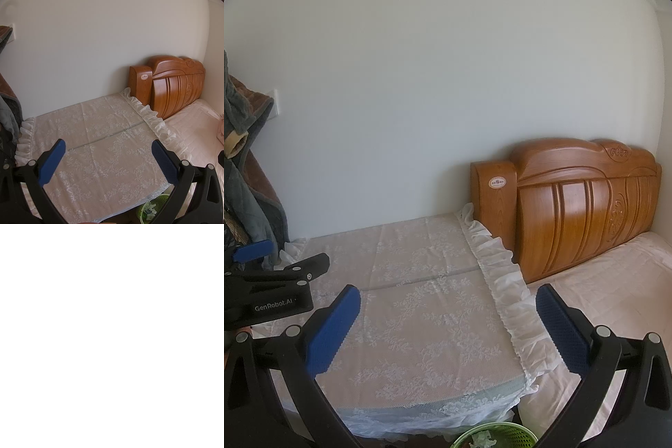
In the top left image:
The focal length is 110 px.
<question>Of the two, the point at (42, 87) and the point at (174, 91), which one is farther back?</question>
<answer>The point at (174, 91)</answer>
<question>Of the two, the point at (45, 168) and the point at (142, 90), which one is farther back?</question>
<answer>The point at (142, 90)</answer>
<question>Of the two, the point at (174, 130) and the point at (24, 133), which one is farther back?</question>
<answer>The point at (174, 130)</answer>
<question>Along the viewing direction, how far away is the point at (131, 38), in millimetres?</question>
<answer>About 506 mm</answer>
